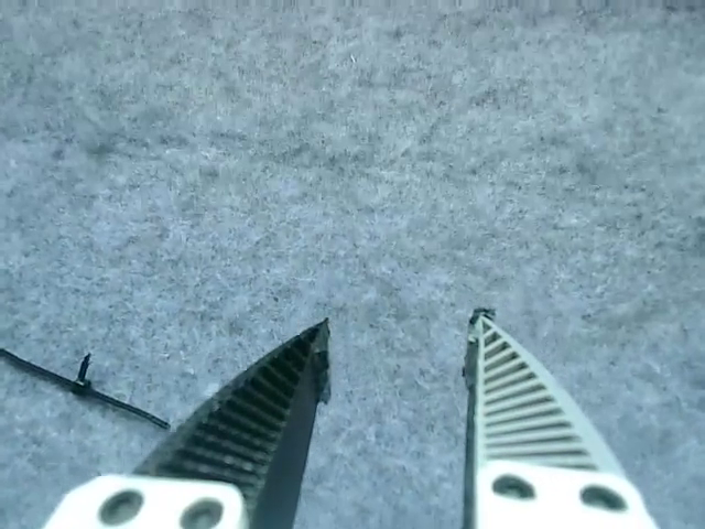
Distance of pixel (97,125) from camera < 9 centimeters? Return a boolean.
False
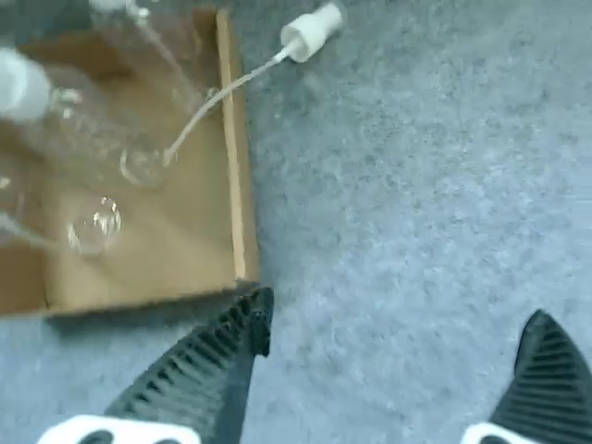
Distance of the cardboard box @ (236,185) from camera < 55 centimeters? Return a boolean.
True
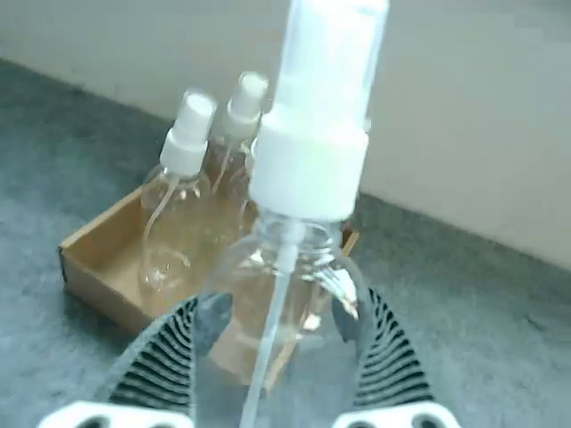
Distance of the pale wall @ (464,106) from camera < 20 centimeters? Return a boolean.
False
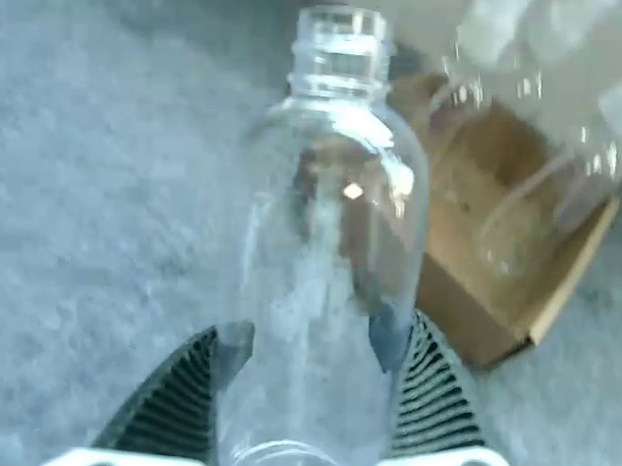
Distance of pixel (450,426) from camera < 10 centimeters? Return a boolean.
True
